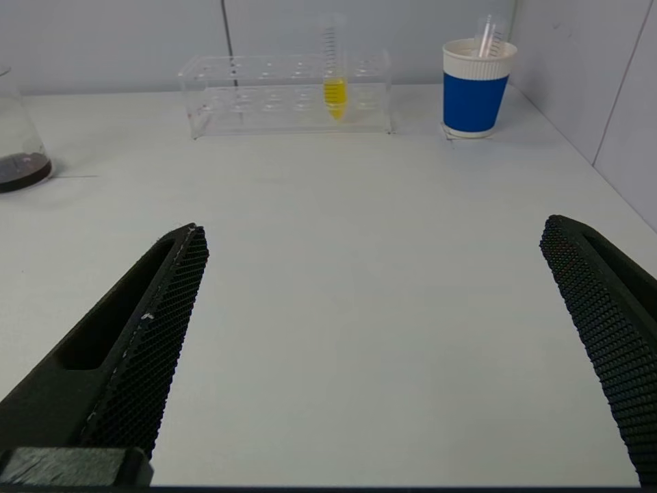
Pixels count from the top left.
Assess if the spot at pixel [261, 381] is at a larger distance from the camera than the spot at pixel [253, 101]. No
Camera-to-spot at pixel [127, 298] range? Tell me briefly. 94 mm.
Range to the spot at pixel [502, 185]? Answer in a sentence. It's roughly 414 mm from the lens.
